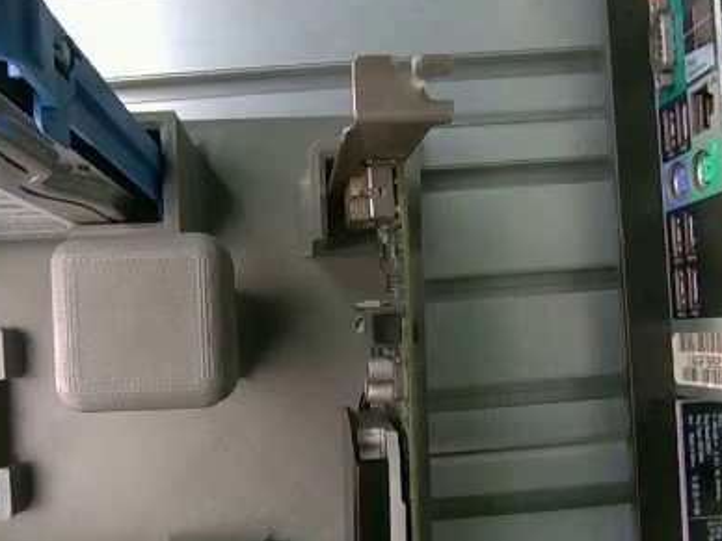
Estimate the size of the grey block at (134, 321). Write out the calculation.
Actual span ≈ 2.9 cm
Endpoints: (55, 324), (234, 318)
Span in pixels = sqrt((234 - 55)^2 + (324 - 318)^2) = 179 px
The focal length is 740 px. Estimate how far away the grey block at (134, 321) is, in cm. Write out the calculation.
Depth = focal length * actual span / span in pixels = 740 * 2.9 / 179 = 12.0 cm
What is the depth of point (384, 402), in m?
0.193
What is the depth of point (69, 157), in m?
0.155
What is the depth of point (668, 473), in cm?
25.2
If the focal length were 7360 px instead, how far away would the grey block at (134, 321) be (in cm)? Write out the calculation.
Depth = focal length * actual span / span in pixels = 7360 * 2.9 / 179 = 119.2 cm
